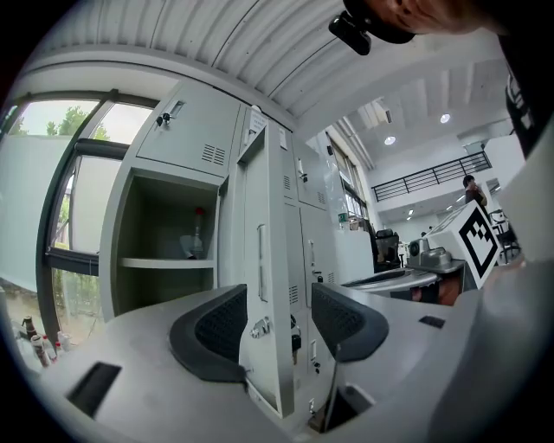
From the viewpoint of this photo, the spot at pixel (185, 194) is 38 centimeters away.
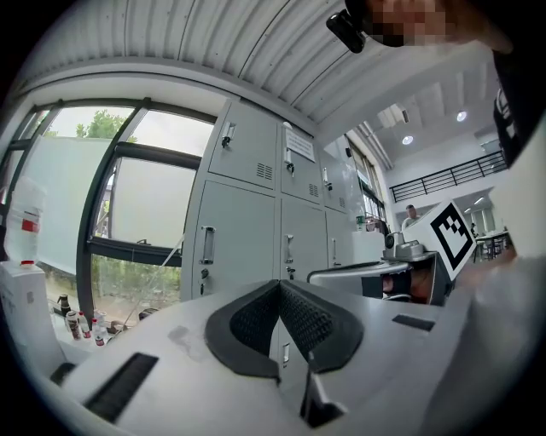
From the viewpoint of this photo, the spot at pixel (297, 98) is 125 centimeters away.
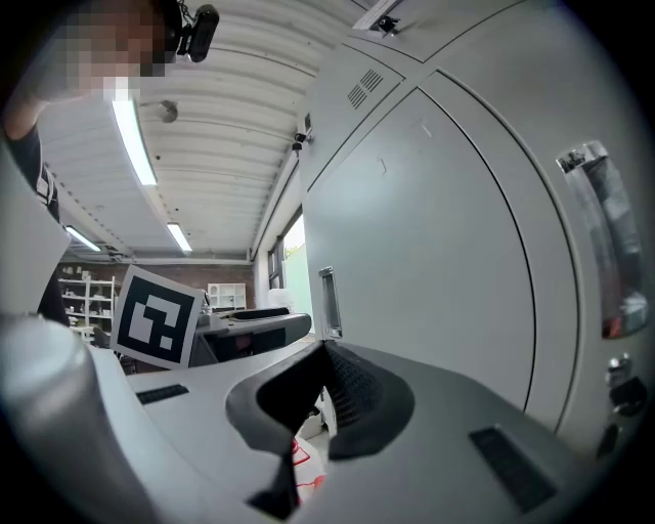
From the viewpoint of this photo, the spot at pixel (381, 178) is 15 centimeters away.
